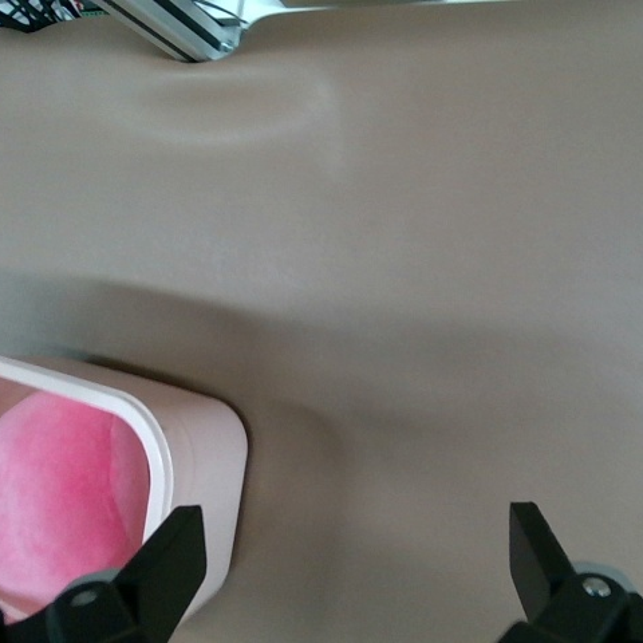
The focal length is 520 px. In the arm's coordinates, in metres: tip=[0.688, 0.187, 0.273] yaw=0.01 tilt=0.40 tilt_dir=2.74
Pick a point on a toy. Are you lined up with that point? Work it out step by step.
Toy: at (54, 494)
Going straight down, the gripper lands at: (496, 408)
Error right in the image ≈ -0.324 m
Error up in the image ≈ -0.063 m
Image right, in the arm's axes = (cos(yaw), sin(yaw)) = (cos(0.01), sin(0.01)) = (1.000, 0.010)
Image up, in the arm's axes = (-sin(yaw), cos(yaw)) = (-0.010, 1.000)
Move = error right × image right + error up × image up = -0.324 × (1.000, 0.010) + (-0.063) × (-0.010, 1.000) = (-0.323, -0.066) m
Target = tip + move = (0.688, 0.187) + (-0.323, -0.066) = (0.365, 0.121) m
Length of the move = √((-0.323)² + (-0.066)²) = 0.330 m
Lined up (within 0.02 m)? 0.330 ≥ 0.02, so no
